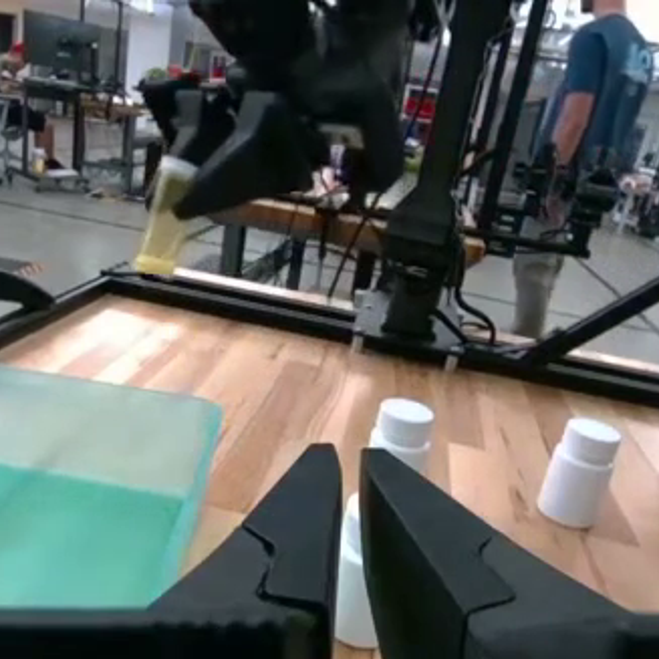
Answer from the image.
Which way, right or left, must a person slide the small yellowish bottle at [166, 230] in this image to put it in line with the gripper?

Right

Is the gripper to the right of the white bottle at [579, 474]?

No

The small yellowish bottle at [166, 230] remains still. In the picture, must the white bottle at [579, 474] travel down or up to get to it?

Up

